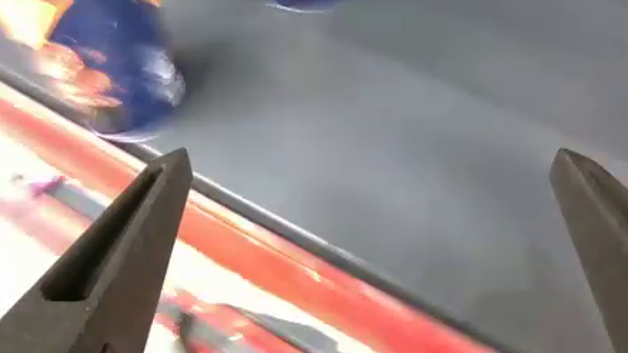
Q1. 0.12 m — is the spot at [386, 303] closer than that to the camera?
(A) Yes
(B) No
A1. (B)

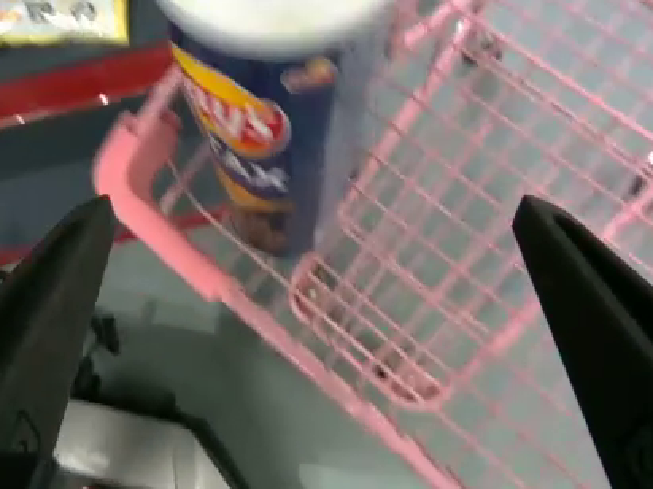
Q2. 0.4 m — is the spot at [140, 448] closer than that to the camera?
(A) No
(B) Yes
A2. (A)

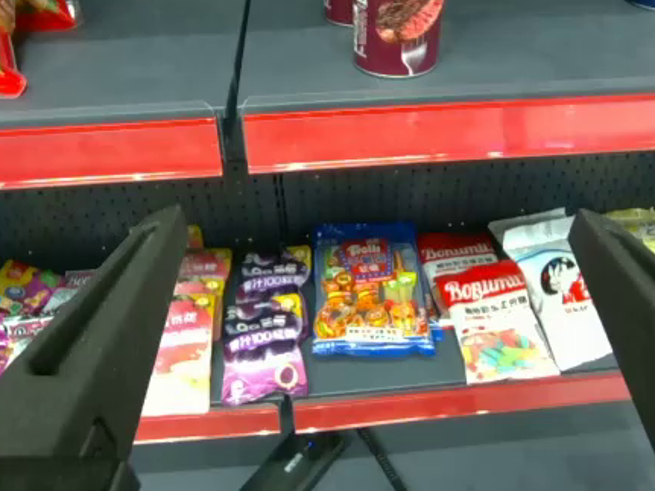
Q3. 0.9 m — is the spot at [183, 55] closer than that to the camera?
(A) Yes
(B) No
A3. (A)

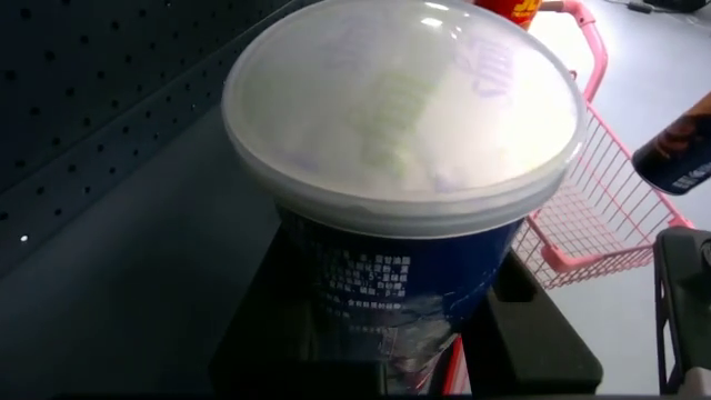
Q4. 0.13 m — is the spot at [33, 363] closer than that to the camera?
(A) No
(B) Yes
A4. (A)

